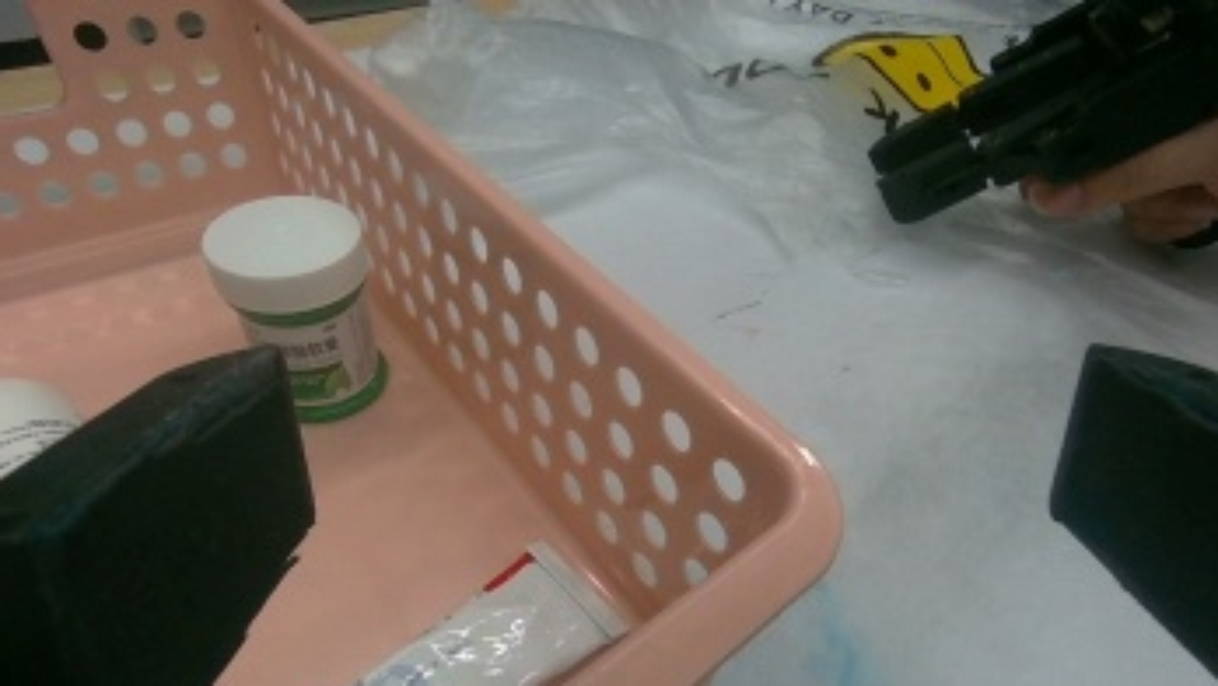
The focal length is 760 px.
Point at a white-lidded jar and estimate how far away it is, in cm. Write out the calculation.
Location: (285, 253)
Opposite edges: (268, 196), (334, 418)
Size in the image = sqrt((334 - 268)^2 + (418 - 196)^2) = 232 px
Real size ≈ 6.5 cm
Distance = focal length * real size / size in the image = 760 * 6.5 / 232 = 21.3 cm
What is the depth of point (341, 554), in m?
0.200
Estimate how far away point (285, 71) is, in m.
0.253
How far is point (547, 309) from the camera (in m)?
0.173
